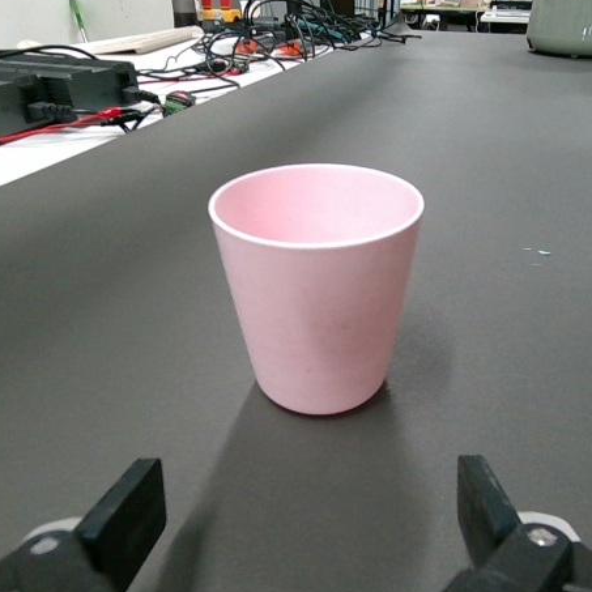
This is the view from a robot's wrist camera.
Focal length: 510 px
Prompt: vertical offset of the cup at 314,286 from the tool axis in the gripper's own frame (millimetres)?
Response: In the gripper's frame, the cup at 314,286 sits relative to its pointing line, up or down, at 66 mm up.

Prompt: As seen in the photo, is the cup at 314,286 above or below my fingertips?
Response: In the photo, the cup at 314,286 is above the fingertips.

